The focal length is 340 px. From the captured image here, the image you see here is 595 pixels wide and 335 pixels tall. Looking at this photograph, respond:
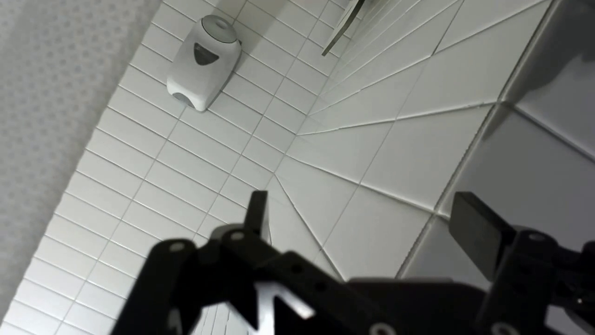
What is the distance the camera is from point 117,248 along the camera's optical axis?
1065 mm

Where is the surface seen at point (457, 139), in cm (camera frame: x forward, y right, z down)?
(22.4, 10.4, -1.9)

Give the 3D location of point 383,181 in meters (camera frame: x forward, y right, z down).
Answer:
(0.293, 0.073, 0.011)

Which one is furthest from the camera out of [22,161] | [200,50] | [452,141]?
[200,50]

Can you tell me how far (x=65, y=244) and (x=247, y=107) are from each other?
0.696 metres

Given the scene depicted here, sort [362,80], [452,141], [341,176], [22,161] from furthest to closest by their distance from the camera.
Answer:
[362,80] → [341,176] → [452,141] → [22,161]

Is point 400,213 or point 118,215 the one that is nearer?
point 400,213

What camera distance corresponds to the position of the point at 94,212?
105.3 centimetres

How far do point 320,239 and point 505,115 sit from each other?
217mm

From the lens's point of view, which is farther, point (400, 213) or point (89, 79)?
point (400, 213)

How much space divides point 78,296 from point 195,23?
907 millimetres

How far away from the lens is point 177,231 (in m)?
1.080

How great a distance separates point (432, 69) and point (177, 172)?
0.914 m

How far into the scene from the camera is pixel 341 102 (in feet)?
2.242

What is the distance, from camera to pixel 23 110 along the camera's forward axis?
0.186 meters

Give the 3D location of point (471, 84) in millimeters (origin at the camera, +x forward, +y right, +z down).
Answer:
(241, 122, -59)

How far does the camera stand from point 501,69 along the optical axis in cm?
21.7

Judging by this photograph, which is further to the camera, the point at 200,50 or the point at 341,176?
the point at 200,50

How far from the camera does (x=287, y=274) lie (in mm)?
89

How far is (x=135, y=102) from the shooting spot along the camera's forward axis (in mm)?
1059

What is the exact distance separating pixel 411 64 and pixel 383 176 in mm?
163

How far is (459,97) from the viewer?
24.9 centimetres

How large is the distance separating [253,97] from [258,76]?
2.86 inches
